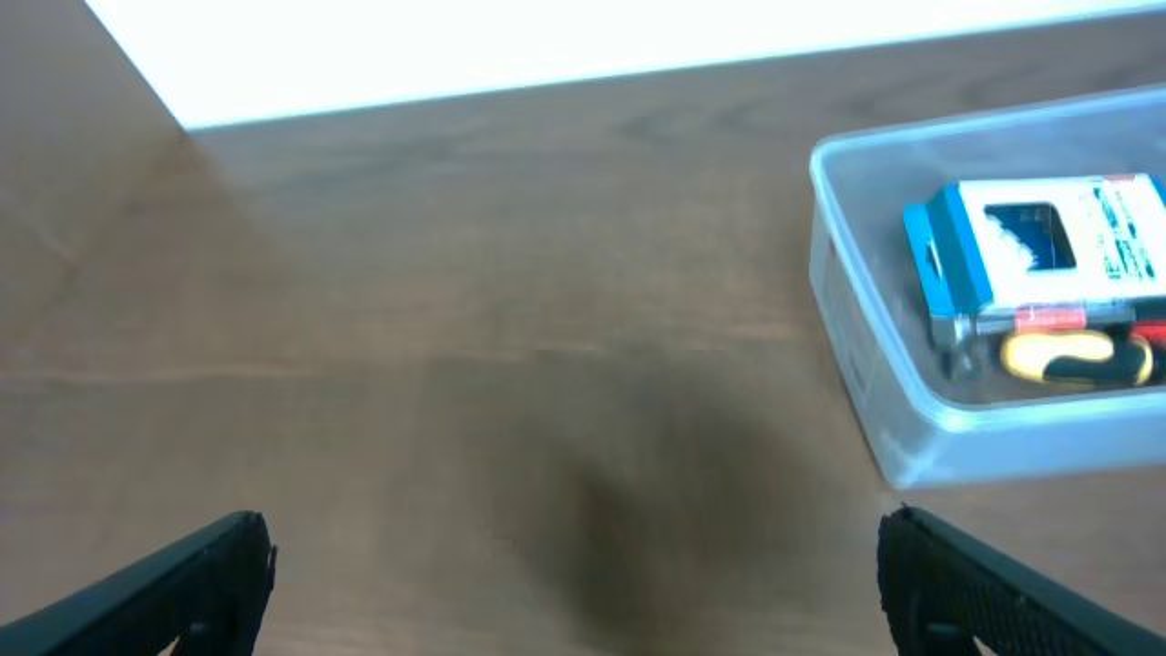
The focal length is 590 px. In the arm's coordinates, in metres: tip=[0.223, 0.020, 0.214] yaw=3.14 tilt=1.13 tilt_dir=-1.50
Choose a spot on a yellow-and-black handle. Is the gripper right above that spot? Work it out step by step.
Yellow-and-black handle: pixel (1075, 356)
Where the gripper would land: below the image
Gap right in the image ≈ 0.235 m
Gap up in the image ≈ 0.148 m
Image right, in the arm's axes = (cos(yaw), sin(yaw)) = (cos(3.14), sin(3.14)) = (-1.000, 0.002)
Image up, in the arm's axes = (-sin(yaw), cos(yaw)) = (-0.002, -1.000)
Move = gap right · image right + gap up · image up = 0.235 · (-1.000, 0.002) + 0.148 · (-0.002, -1.000) = (-0.235, -0.148) m
Target = tip + move = (0.223, 0.020) + (-0.235, -0.148) = (-0.012, -0.128) m
Distance to move = √((-0.235)² + (-0.148)²) = 0.278 m
Lined up (within 0.02 m)? 0.278 ≥ 0.02, so no
